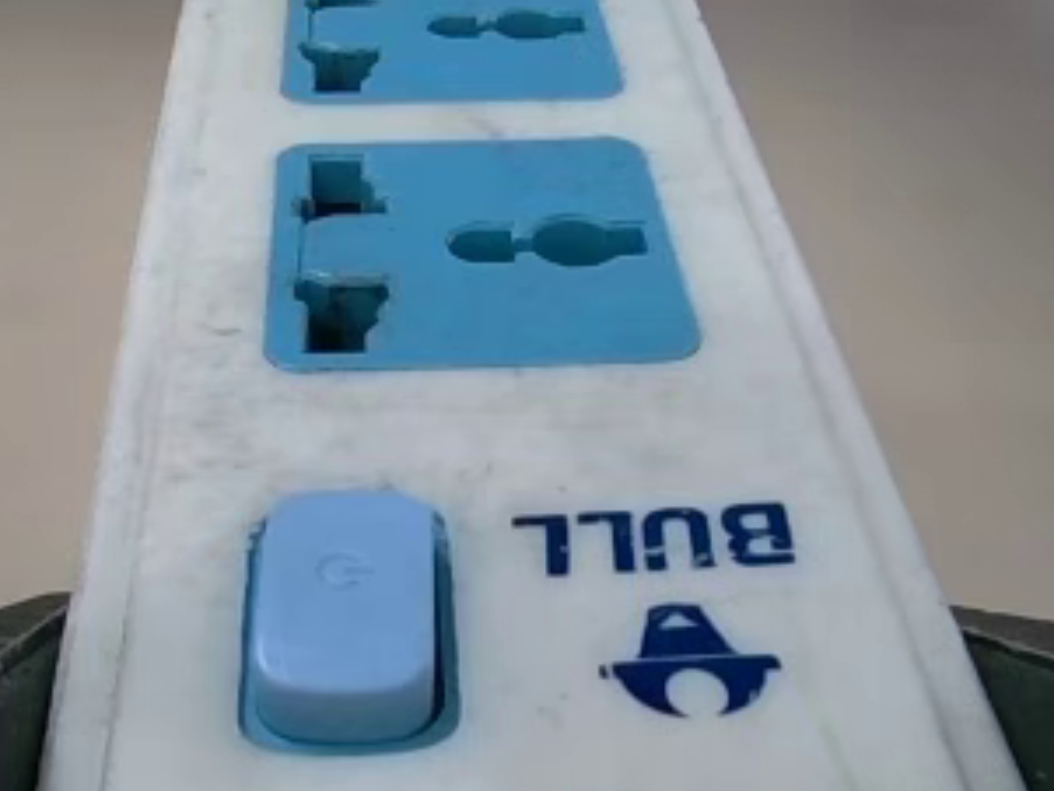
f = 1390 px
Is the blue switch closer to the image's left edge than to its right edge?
Yes
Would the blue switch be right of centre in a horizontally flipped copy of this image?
Yes
